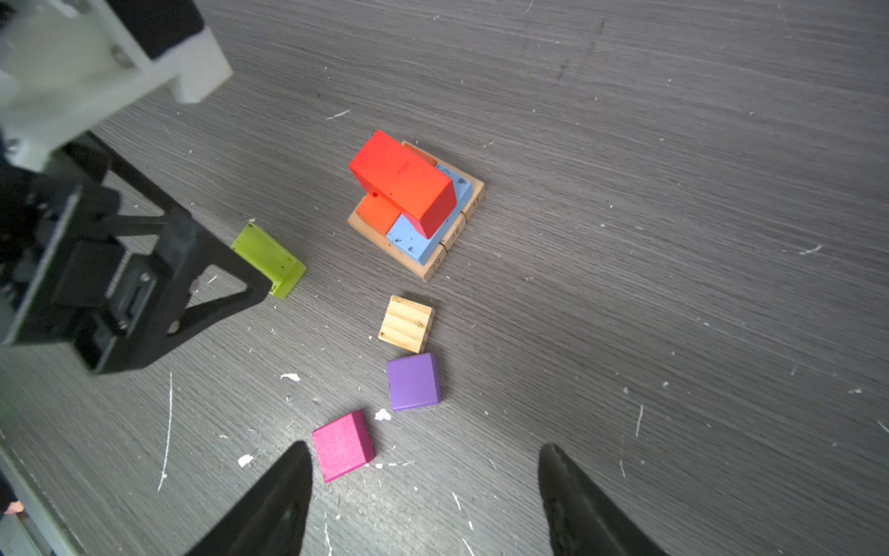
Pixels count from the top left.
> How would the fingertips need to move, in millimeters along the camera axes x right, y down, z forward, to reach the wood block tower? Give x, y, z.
(-5, -91, 80)
